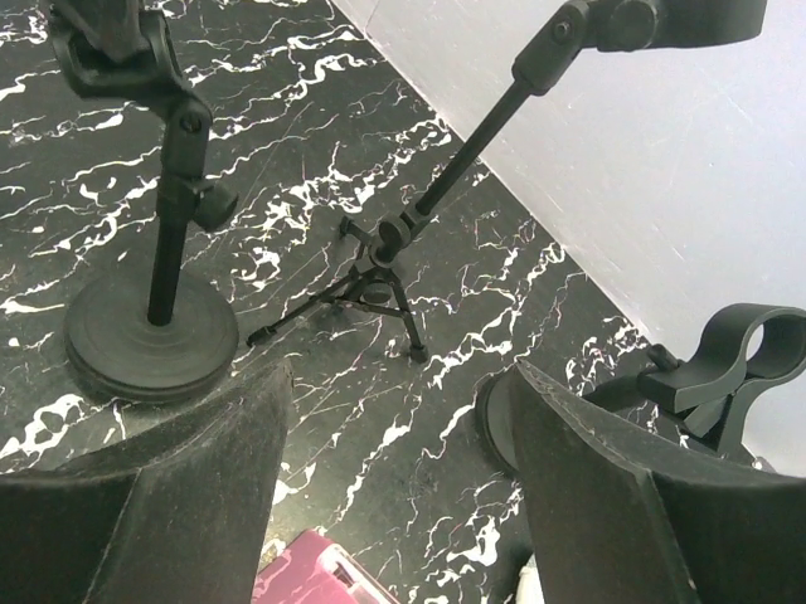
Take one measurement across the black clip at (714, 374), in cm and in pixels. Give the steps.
True size ≈ 8.4 cm
Edge pixels: (680, 417), (770, 305)
Apparent size = √((770 - 680)² + (417 - 305)²) = 144 px
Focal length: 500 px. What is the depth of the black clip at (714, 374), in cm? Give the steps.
Distance from the camera = focal length · true size / apparent size = 500 · 8.4 / 144 = 29.2 cm
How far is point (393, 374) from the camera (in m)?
0.455
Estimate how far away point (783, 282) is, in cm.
50.8
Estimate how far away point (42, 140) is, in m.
0.399
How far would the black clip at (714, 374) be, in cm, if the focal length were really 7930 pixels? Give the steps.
Distance from the camera = focal length · true size / apparent size = 7930 · 8.4 / 144 = 462.6 cm
